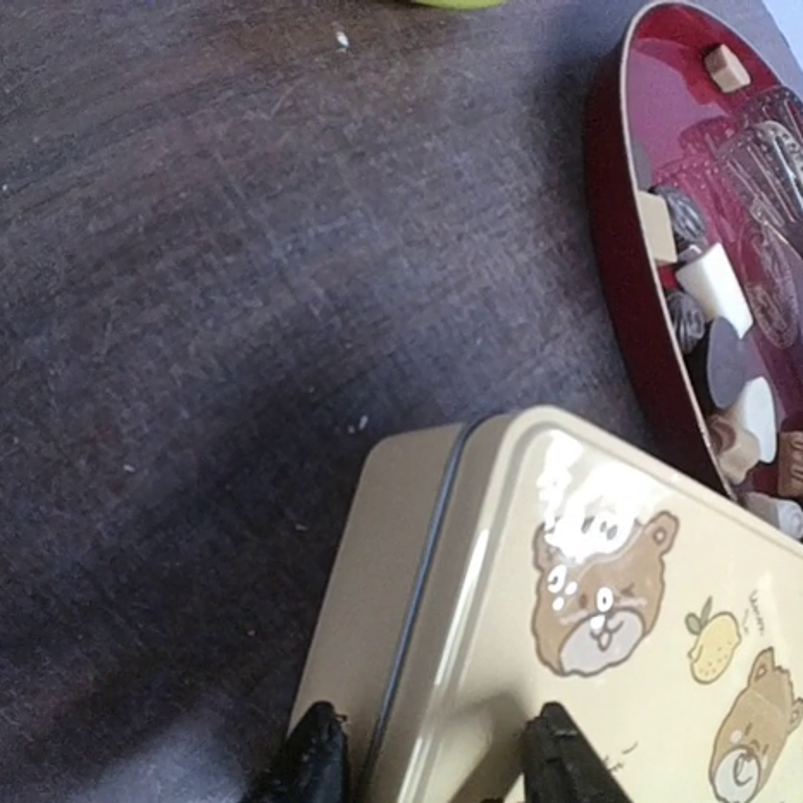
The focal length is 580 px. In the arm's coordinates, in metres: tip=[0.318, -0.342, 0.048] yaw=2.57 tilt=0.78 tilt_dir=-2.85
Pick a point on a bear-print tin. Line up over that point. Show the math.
Bear-print tin: pixel (528, 564)
Spot straight below the gripper: (436, 732)
Error right in the image ≈ 0.010 m
Error up in the image ≈ 0.030 m
Image right, in the arm's axes = (cos(yaw), sin(yaw)) = (cos(2.57), sin(2.57)) = (-0.841, 0.541)
Image up, in the arm's axes = (-sin(yaw), cos(yaw)) = (-0.541, -0.841)
Move = error right * image right + error up * image up = 0.010 * (-0.841, 0.541) + 0.030 * (-0.541, -0.841) = (-0.025, -0.020) m
New position = tip + move = (0.318, -0.342) + (-0.025, -0.020) = (0.293, -0.362) m
Distance to move = sqrt((-0.025)^2 + (-0.020)^2) = 0.032 m
Already lined up (within 0.02 m)? 0.032 >= 0.02, so no
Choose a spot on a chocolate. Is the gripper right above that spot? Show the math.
Chocolate: pixel (688, 323)
Spot straight below the gripper: (436, 732)
Error right in the image ≈ 0.113 m
Error up in the image ≈ 0.101 m
Image right, in the arm's axes = (cos(yaw), sin(yaw)) = (cos(2.57), sin(2.57)) = (-0.841, 0.541)
Image up, in the arm's axes = (-sin(yaw), cos(yaw)) = (-0.541, -0.841)
Move = error right * image right + error up * image up = 0.113 * (-0.841, 0.541) + 0.101 * (-0.541, -0.841) = (-0.150, -0.024) m
New position = tip + move = (0.318, -0.342) + (-0.150, -0.024) = (0.168, -0.366) m
Distance to move = sqrt((-0.150)^2 + (-0.024)^2) = 0.152 m
Lined up (within 0.02 m)? 0.152 >= 0.02, so no
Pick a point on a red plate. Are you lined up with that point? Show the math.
Red plate: pixel (659, 111)
Spot straight below the gripper: (436, 732)
Error right in the image ≈ 0.139 m
Error up in the image ≈ 0.214 m
Image right, in the arm's axes = (cos(yaw), sin(yaw)) = (cos(2.57), sin(2.57)) = (-0.841, 0.541)
Image up, in the arm's axes = (-sin(yaw), cos(yaw)) = (-0.541, -0.841)
Move = error right * image right + error up * image up = 0.139 * (-0.841, 0.541) + 0.214 * (-0.541, -0.841) = (-0.233, -0.105) m
New position = tip + move = (0.318, -0.342) + (-0.233, -0.105) = (0.085, -0.447) m
Distance to move = sqrt((-0.233)^2 + (-0.105)^2) = 0.256 m
Lined up (within 0.02 m)? 0.256 >= 0.02, so no
